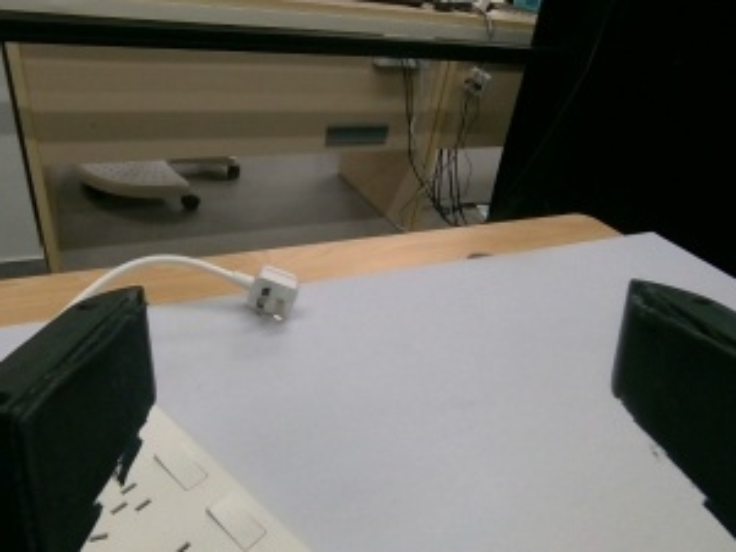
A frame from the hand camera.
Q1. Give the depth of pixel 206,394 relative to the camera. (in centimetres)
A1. roughly 34.9 centimetres

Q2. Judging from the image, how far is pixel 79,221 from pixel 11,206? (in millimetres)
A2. roughly 383 millimetres

